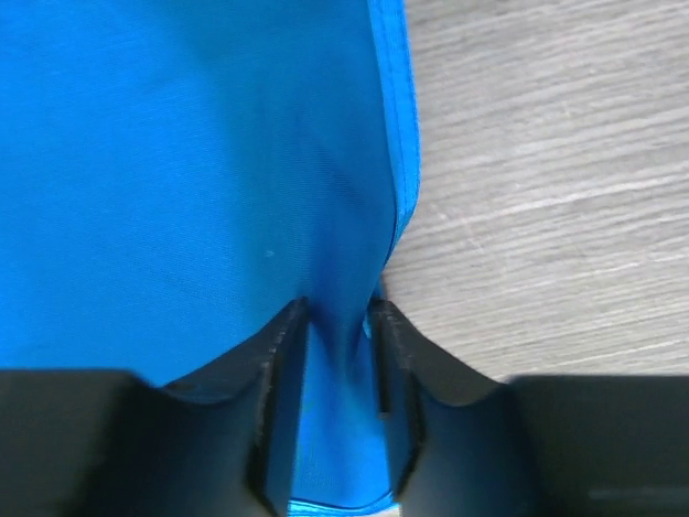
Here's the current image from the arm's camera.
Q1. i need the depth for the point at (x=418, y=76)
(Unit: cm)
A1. 12.2 cm

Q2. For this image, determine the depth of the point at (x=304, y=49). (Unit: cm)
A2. 11.6 cm

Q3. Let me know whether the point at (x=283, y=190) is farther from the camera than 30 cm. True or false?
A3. false

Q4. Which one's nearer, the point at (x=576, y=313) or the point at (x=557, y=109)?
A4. the point at (x=557, y=109)

